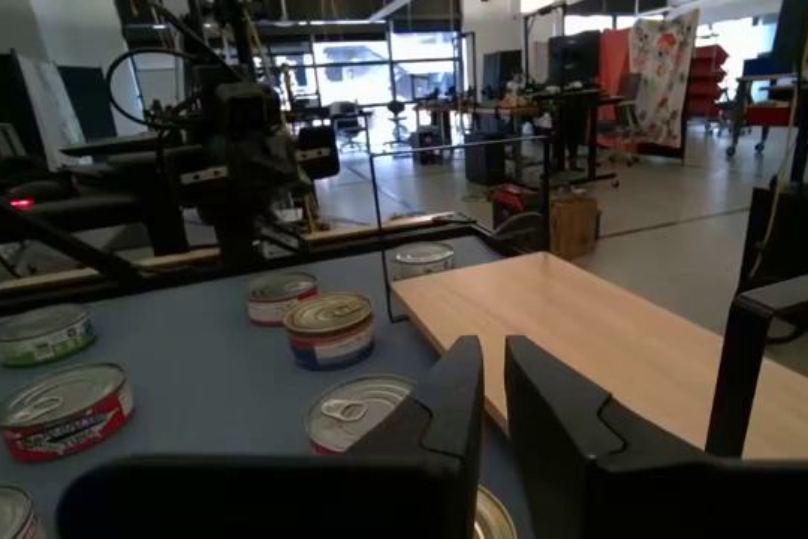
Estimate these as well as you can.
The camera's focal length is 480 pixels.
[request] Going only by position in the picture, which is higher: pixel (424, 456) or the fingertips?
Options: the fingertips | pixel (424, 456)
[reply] the fingertips
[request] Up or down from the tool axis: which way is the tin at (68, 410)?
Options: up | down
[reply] down
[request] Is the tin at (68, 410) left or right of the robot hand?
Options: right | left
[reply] left
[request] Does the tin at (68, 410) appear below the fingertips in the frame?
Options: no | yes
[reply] yes
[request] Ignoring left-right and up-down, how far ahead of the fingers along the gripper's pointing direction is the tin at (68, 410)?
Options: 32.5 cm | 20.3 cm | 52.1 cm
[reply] 20.3 cm
